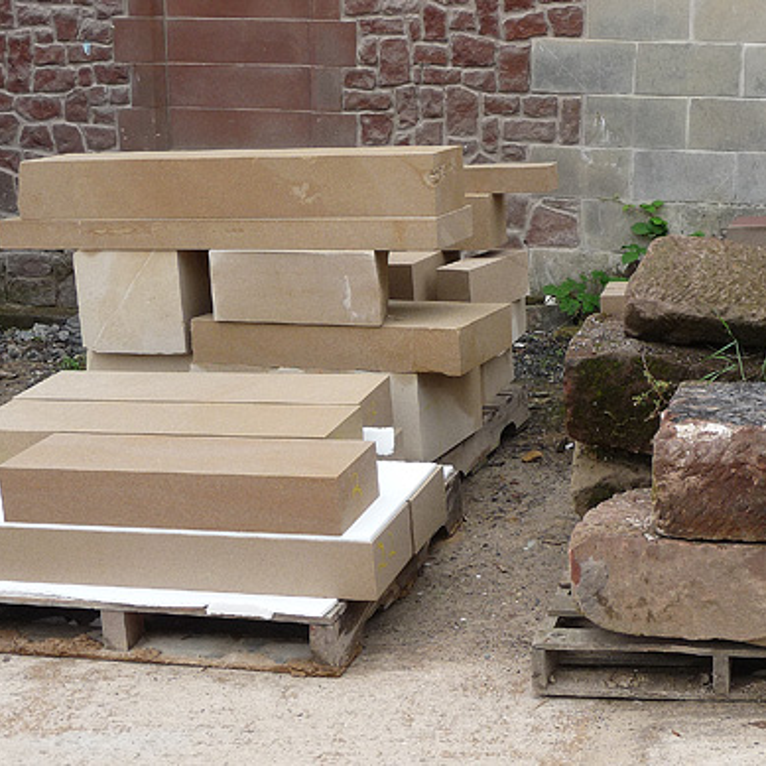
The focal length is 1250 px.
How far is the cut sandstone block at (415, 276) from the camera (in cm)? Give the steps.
Opposite edges: (387, 264), (443, 264)
Actual size ~ 26.2 cm
Size in pixels = 443 - 387 = 56 px
Distance from the camera = focal length * actual size / size in pixels = 1250 * 26.2 / 56 = 584.8 cm
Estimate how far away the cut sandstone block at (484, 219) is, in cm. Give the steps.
Opposite edges: (480, 194), (480, 252)
Actual size ~ 29.7 cm
Size in pixels = 252 - 194 = 58 px
Distance from the camera = focal length * actual size / size in pixels = 1250 * 29.7 / 58 = 640.1 cm
